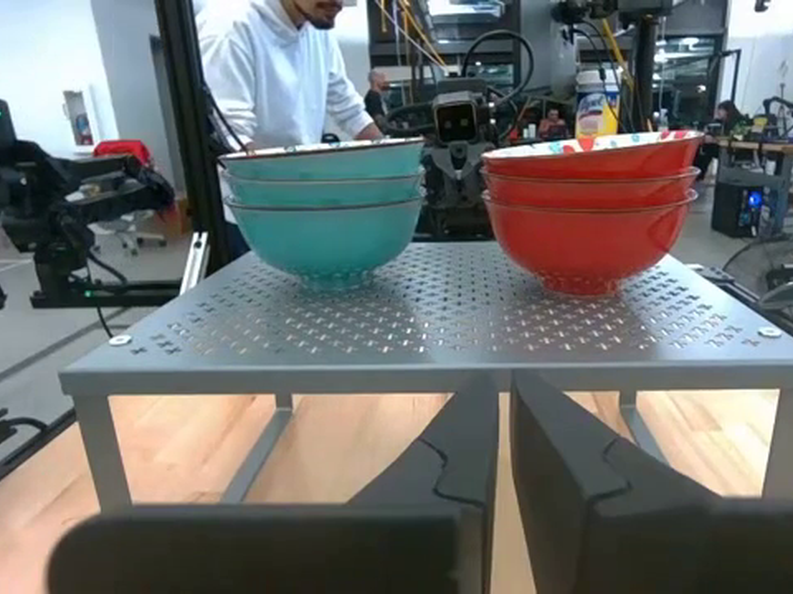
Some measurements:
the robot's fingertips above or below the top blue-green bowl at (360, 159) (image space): below
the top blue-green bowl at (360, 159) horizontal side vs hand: left
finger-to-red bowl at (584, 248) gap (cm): 17
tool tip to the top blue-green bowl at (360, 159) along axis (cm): 18
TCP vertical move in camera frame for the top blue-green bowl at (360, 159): up
